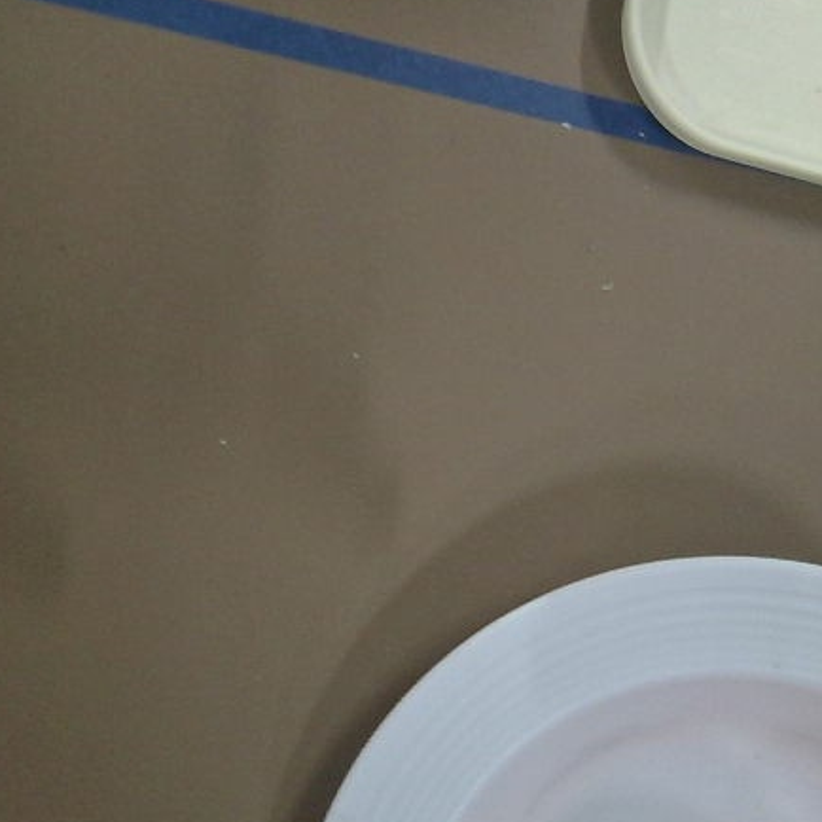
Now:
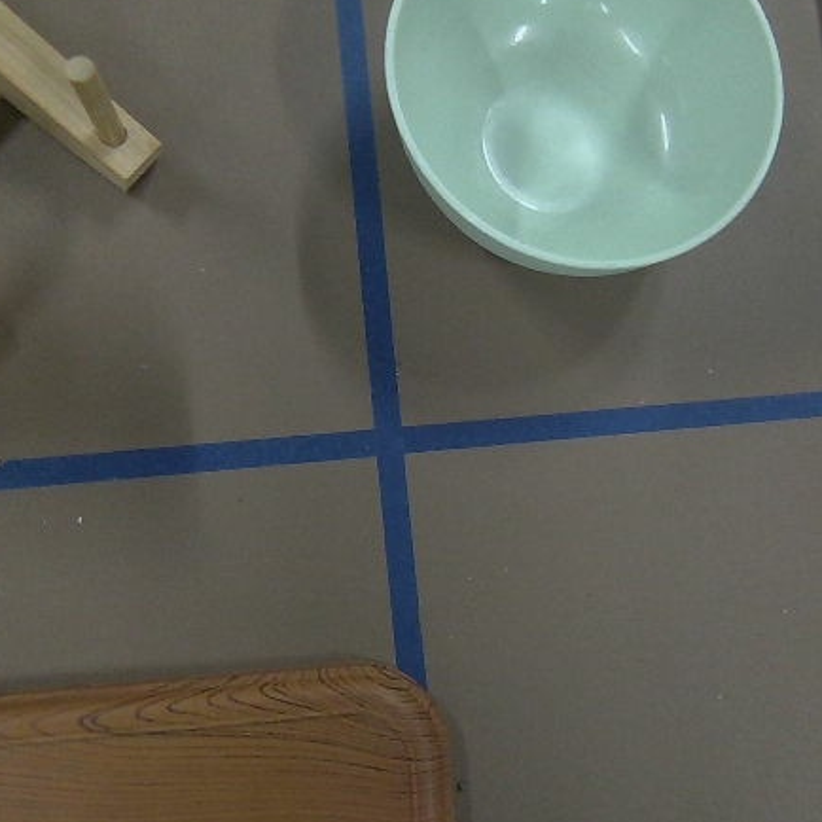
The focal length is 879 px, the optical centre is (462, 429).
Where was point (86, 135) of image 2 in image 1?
out of view
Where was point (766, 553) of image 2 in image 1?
[352, 270]
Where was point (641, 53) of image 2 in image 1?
out of view
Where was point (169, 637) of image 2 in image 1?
out of view
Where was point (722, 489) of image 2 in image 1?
[314, 162]
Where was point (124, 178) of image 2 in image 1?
out of view
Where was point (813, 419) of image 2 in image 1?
[480, 107]
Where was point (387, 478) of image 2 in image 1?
out of view
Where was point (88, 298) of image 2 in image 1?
out of view
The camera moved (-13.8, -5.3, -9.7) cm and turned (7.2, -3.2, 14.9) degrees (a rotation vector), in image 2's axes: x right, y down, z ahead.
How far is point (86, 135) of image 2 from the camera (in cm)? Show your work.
Match in image 1: out of view, so can't triangulate
Depth ≈ 29.4 cm
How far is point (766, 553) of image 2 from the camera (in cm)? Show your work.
Match in image 1: (352, 270)
Lens distortion: small
Without the rotation = (352, 270) rotated by (-7.2, 3.2, -14.9) degrees = (380, 408)
Disparity in x = 380 - 766 = -386 px
Pixels from centre = 380 - 462 = -82 px
Depth = (focal length × move right - pixels from centre × move ahead) / disparity = (879 × (-13.8) - (-82) × (-9.7)) / (-386) = (-12130.2 - 795.4) / (-386) = -12925.6 / (-386) = 33.5 cm
